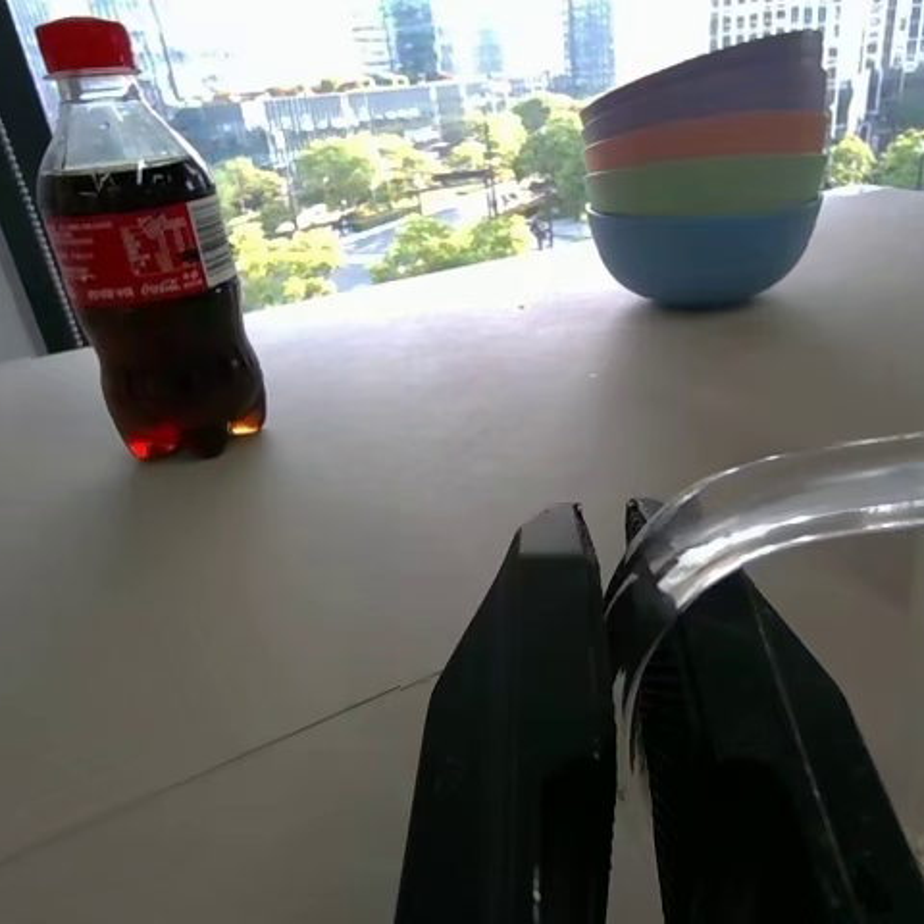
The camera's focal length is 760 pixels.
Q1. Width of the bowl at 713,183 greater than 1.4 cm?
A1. yes

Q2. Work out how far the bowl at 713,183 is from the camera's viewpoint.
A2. 37.2 cm

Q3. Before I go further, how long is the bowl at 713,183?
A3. 12.1 cm

